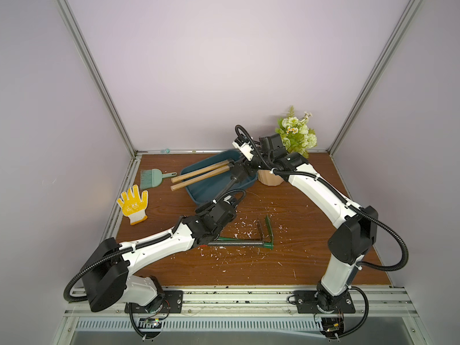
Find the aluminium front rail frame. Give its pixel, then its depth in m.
(199, 303), 0.765 m
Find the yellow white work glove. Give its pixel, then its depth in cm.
(134, 207), 100.1 cm
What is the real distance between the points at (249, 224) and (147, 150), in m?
0.77
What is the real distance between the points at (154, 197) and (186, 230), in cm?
54.3
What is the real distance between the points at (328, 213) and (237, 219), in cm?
50.1
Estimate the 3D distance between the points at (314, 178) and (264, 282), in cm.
48.1
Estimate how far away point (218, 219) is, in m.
0.61
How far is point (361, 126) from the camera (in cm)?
104.5
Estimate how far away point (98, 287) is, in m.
0.42
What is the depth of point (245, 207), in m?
1.00
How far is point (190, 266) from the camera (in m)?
0.83
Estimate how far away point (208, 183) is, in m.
1.12
